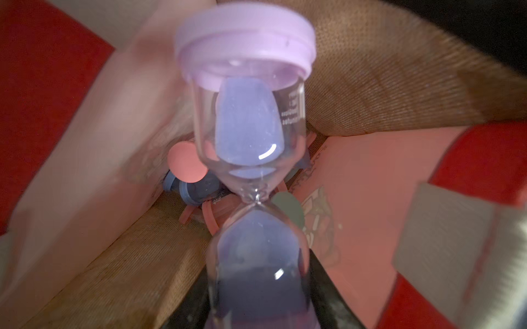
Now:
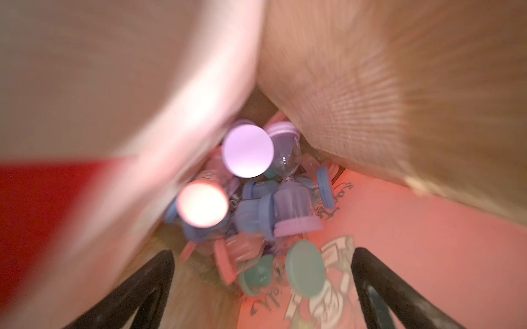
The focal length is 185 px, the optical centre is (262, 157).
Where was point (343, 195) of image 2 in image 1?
[319, 156]
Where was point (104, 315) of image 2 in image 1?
on the gripper
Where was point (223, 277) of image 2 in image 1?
[210, 229]
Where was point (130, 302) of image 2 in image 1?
on the gripper
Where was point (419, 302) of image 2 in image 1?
moved
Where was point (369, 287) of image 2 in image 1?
on the gripper
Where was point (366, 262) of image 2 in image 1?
on the gripper
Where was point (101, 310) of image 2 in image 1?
on the gripper
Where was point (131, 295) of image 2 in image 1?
on the gripper
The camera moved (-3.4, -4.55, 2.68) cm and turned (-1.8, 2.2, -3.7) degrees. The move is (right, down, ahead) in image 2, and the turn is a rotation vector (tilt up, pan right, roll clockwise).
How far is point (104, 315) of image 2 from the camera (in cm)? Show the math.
Match in image 1: it moves with the camera, so can't triangulate
Estimated depth ≈ 5.8 cm
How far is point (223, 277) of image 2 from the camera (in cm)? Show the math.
Match in image 1: (210, 229)
Lens distortion: small, but non-square pixels can throw off triangulation
Estimated depth ≈ 18.3 cm
